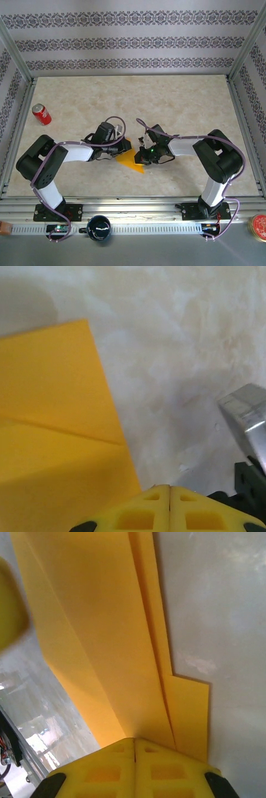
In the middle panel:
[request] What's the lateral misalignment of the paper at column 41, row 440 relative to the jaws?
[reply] Left by 0.046m.
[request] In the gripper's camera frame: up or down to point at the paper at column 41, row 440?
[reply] Up.
